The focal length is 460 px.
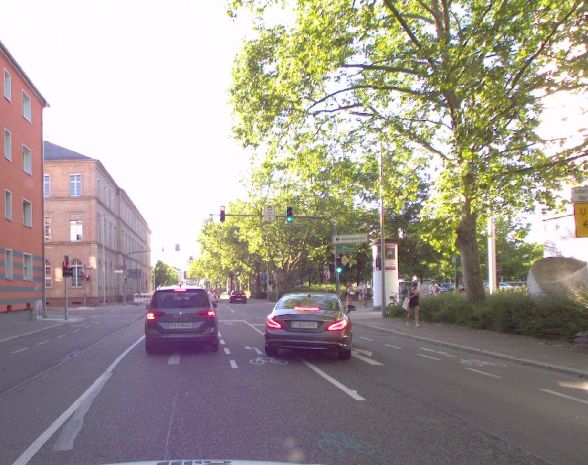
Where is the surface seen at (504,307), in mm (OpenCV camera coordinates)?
(5615, 2153, 14603)

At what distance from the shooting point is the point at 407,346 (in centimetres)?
1297

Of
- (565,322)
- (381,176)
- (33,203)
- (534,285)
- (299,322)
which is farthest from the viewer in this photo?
(33,203)

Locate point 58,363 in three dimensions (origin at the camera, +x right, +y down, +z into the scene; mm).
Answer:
(-5099, 2765, 8939)

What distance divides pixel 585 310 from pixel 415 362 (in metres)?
4.43

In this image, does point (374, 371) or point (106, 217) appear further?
point (106, 217)

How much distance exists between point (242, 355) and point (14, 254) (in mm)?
15327

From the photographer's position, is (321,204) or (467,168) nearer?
(467,168)

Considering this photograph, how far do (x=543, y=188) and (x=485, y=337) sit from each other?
29.2ft

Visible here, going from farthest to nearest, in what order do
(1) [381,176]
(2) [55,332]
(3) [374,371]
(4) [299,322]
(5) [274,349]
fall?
(1) [381,176] > (2) [55,332] > (5) [274,349] > (4) [299,322] > (3) [374,371]

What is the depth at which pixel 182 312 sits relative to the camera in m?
10.2

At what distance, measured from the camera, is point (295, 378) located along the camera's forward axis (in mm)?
7579

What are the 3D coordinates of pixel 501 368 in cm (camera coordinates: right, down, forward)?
(379, 262, 983)

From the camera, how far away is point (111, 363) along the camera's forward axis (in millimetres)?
8810

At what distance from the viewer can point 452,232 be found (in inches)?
693

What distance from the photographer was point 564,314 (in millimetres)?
12669

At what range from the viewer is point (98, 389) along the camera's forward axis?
21.5ft

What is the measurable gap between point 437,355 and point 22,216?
19532 millimetres

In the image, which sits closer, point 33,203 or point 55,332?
point 55,332

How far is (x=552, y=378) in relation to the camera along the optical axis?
8811mm

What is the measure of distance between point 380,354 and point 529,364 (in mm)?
2766

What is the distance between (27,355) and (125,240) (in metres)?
49.1

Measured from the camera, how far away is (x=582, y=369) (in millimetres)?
9356
